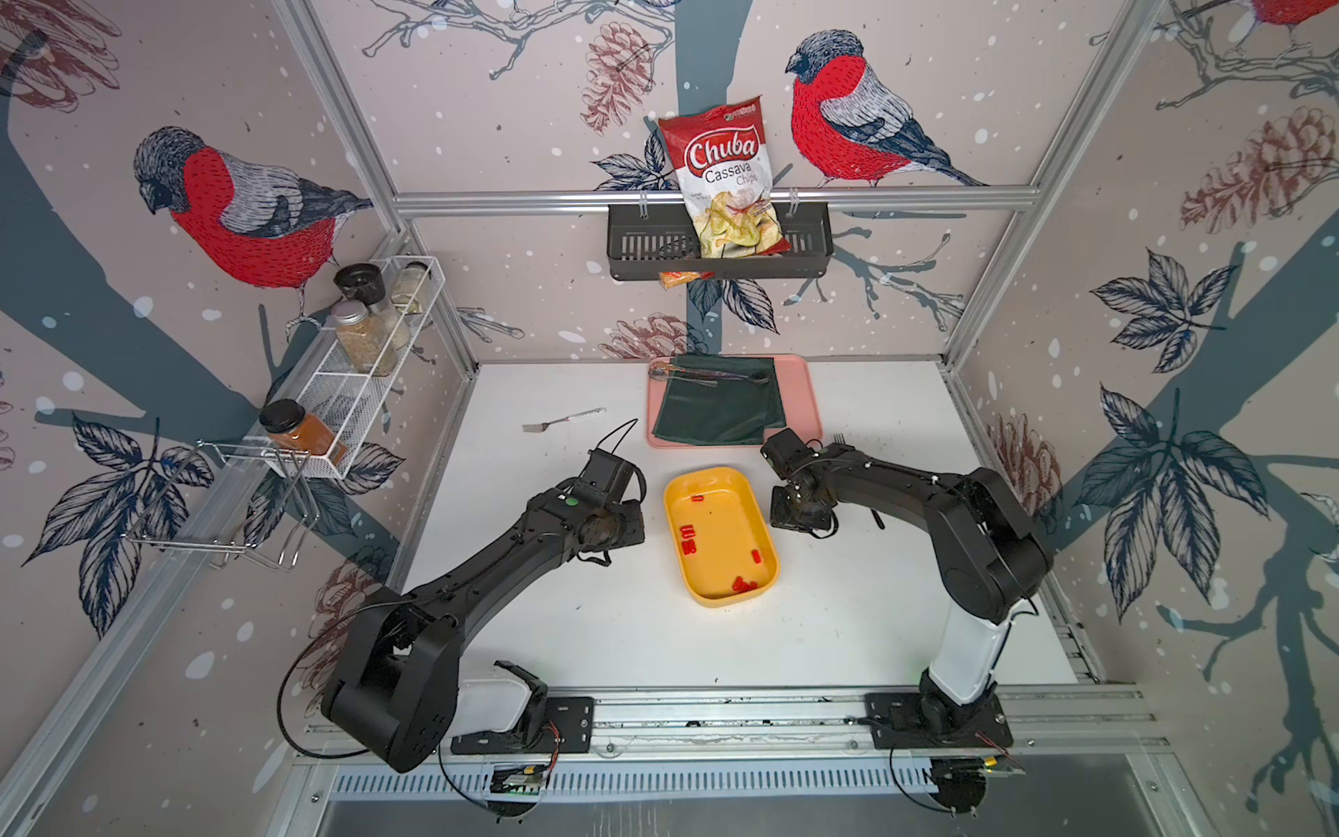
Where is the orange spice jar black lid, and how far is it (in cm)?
(286, 422), 59.6 cm
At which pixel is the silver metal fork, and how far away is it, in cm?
(541, 427), 110.3 cm
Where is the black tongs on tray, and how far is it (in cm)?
(660, 367), 121.3 cm
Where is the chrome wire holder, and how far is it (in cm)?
(257, 508), 68.6 cm
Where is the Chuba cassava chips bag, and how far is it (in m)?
(720, 155), 0.830 m
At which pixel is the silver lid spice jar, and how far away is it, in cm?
(363, 335), 72.7 cm
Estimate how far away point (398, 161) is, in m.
0.910
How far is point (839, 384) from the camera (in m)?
1.198
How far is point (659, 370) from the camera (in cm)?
119.5
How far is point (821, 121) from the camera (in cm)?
88.3
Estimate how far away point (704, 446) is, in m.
1.073
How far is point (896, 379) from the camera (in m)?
1.205
